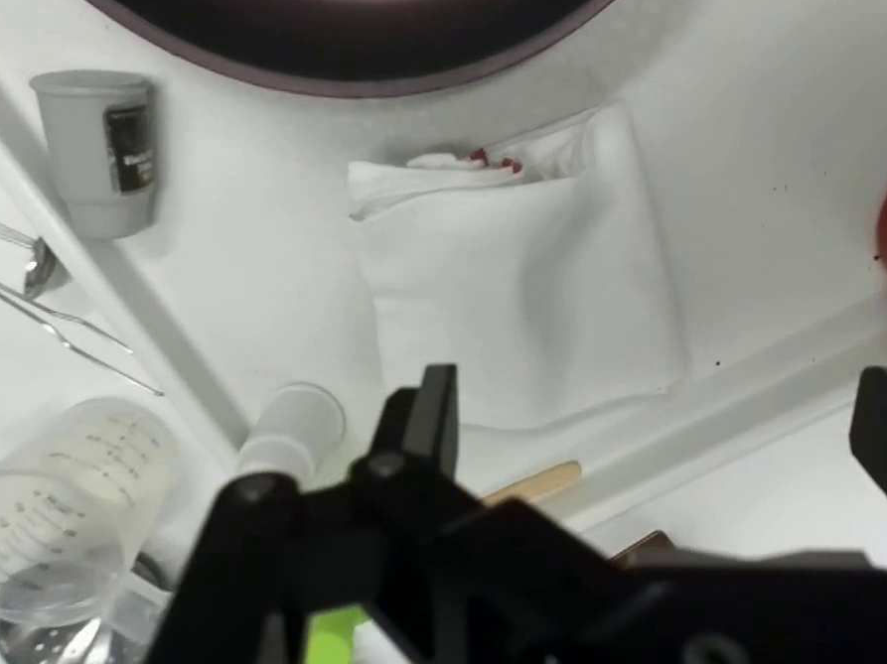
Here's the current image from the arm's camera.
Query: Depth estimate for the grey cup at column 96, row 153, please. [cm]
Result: about 32 centimetres
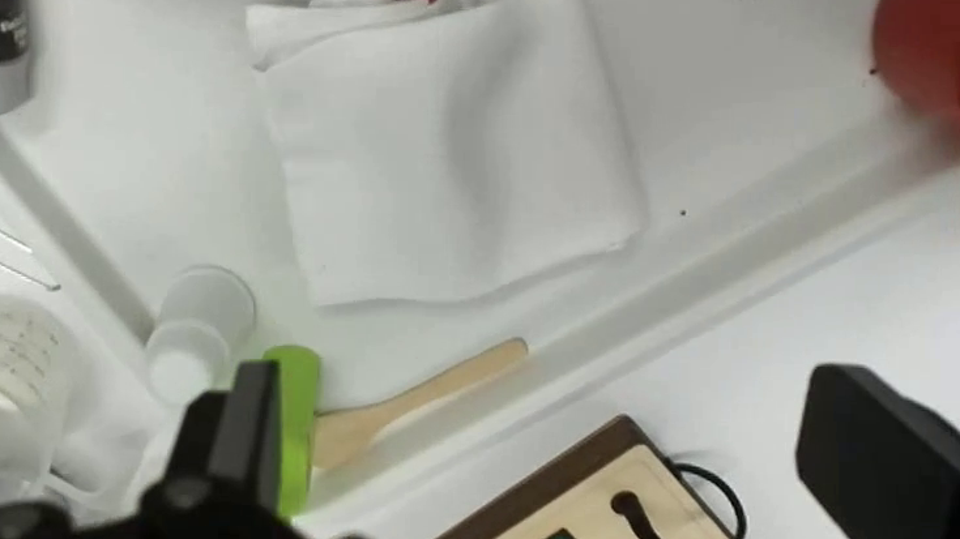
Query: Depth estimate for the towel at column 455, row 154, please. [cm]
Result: about 39 centimetres
